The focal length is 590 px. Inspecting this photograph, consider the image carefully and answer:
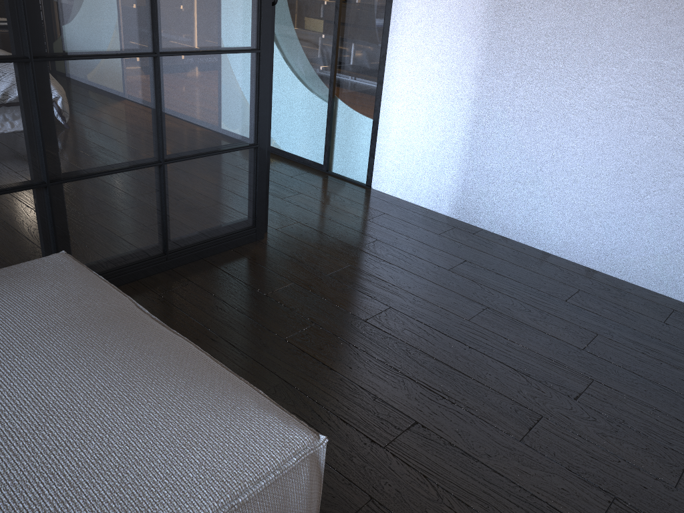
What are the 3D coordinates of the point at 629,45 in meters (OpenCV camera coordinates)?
(1.14, -0.86, 2.36)

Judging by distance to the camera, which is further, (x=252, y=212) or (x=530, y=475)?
(x=252, y=212)

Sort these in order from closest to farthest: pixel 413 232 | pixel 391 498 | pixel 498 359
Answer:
pixel 391 498 < pixel 498 359 < pixel 413 232

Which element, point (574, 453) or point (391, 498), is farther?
point (574, 453)

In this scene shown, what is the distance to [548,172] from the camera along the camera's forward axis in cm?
272

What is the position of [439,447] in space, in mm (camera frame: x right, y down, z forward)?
(262, 503, 1588)

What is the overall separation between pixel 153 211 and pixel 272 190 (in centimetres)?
113

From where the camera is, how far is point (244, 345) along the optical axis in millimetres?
1934

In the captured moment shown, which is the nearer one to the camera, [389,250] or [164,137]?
[164,137]

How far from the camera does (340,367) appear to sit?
6.13 feet

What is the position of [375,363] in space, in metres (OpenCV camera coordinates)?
(0.11, 0.33, 1.91)

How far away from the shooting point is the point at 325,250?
264cm

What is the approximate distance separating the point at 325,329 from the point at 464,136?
1413 mm

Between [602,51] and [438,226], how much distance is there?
1068 millimetres

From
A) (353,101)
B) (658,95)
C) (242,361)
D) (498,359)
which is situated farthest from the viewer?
(353,101)

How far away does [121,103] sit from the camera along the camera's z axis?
77.4 inches

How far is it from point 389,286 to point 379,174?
1.17 metres

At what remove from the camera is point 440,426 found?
1.66 m

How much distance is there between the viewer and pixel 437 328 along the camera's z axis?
2131 millimetres

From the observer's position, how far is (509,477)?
1514mm

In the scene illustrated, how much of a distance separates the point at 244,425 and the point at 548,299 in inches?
65.9

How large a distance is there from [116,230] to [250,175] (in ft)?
2.05

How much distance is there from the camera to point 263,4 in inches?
88.0
